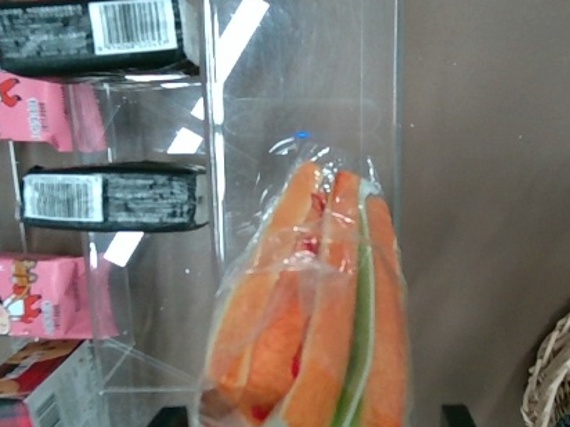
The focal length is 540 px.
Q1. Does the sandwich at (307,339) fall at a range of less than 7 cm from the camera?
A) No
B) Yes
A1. A

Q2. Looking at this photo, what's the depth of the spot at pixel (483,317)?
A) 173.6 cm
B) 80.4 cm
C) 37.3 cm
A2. C

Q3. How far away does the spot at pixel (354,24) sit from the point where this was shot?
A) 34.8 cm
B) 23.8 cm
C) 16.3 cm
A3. A

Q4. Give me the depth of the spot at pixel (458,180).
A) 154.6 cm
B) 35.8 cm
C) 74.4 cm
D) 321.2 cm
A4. B

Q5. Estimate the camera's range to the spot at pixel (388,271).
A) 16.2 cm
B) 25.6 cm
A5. A

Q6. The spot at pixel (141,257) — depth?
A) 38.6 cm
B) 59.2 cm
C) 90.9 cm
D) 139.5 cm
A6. A

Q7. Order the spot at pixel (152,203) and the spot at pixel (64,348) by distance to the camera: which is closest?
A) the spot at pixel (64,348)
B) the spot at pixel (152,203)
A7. B

